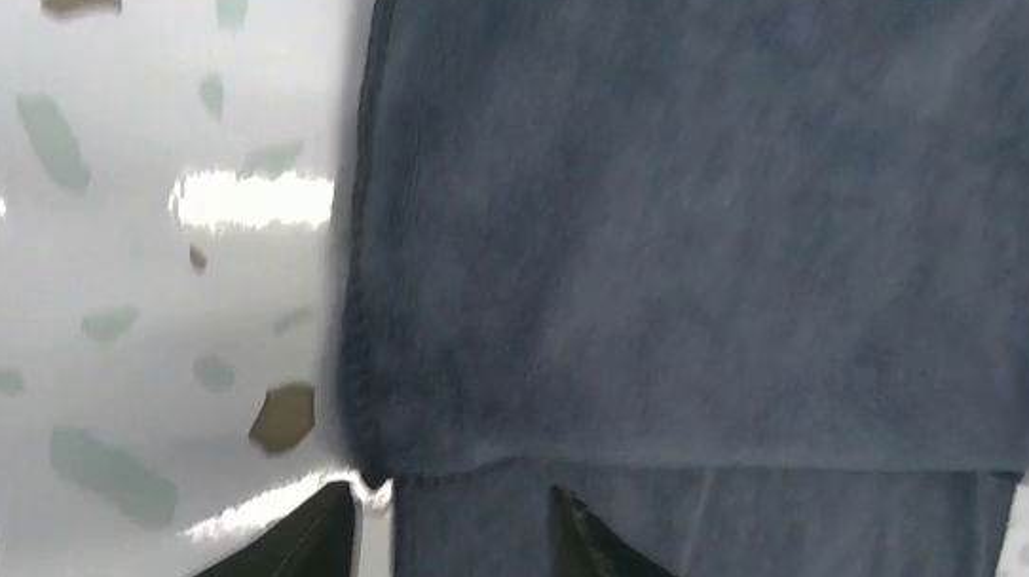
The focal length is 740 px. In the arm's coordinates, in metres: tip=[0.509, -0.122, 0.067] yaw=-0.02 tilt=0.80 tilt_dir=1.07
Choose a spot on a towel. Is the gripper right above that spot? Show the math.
Towel: at (716, 196)
Spot straight below the gripper: (380, 445)
Offset right in the picture ≈ 0.107 m
Offset up in the picture ≈ 0.066 m
Picture right, in the arm's axes = (cos(yaw), sin(yaw)) = (cos(-0.02), sin(-0.02)) = (1.000, -0.020)
Picture up, in the arm's axes = (-sin(yaw), cos(yaw)) = (0.020, 1.000)
Move = offset right * picture right + offset up * picture up = 0.107 * (1.000, -0.020) + 0.066 * (0.020, 1.000) = (0.108, 0.064) m
Target = tip + move = (0.509, -0.122) + (0.108, 0.064) = (0.617, -0.058) m
Distance to move = sqrt(0.108^2 + 0.064^2) = 0.126 m
Lined up (within 0.02 m)? 0.126 >= 0.02, so no
